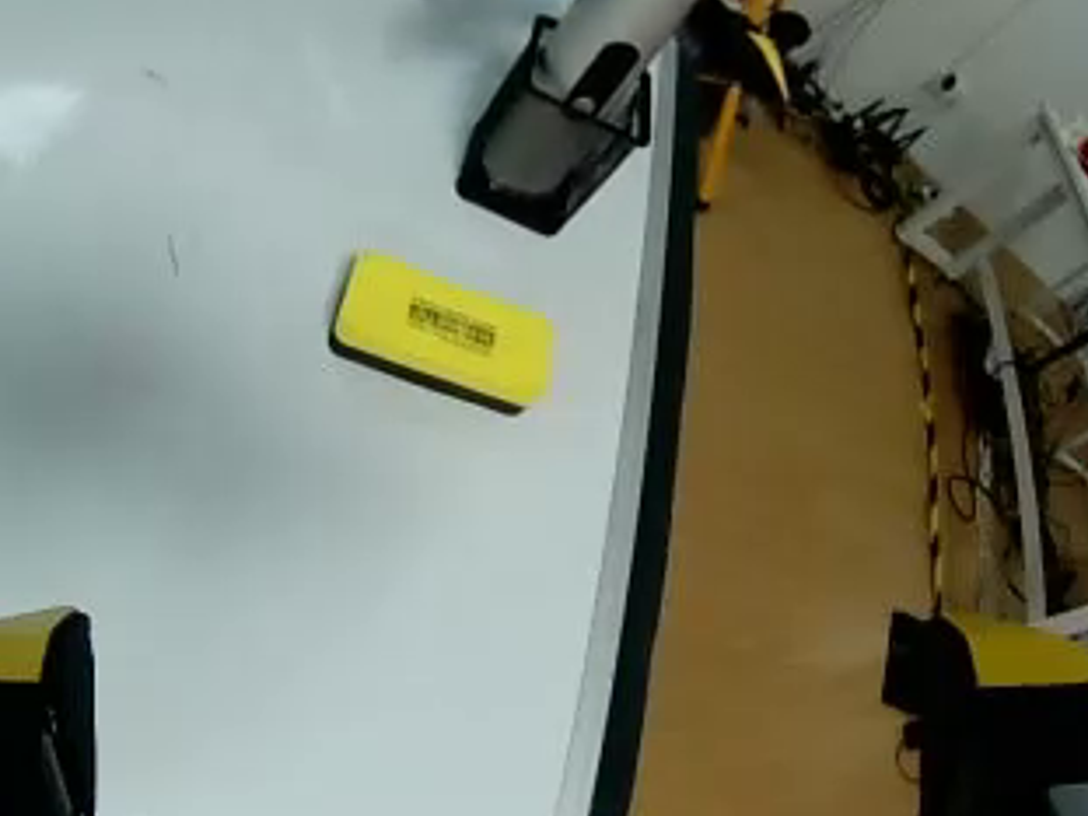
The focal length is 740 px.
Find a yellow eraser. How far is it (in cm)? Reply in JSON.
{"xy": [407, 323], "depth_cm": 35.0}
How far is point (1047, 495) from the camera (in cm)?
202.5
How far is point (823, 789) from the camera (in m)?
1.19
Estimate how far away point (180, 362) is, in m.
0.32
